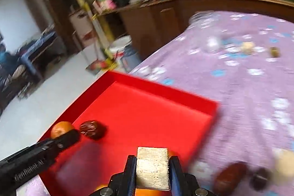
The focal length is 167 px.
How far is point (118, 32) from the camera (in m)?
1.940
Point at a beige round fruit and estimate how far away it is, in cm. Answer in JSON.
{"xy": [286, 165], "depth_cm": 12.9}
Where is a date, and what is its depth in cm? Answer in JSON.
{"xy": [93, 129], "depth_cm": 24.9}
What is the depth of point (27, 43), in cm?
309.2
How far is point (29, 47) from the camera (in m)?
2.678
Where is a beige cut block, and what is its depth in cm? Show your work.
Pixel: (152, 168)
Endpoints: (135, 169), (169, 169)
Span in pixels = 169 - 135 = 34 px
Real span ≈ 2.1 cm
Distance = focal length × real span / span in pixels = 167 × 2.1 / 34 = 10.3 cm
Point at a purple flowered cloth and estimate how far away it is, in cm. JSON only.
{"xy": [275, 106], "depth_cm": 21.0}
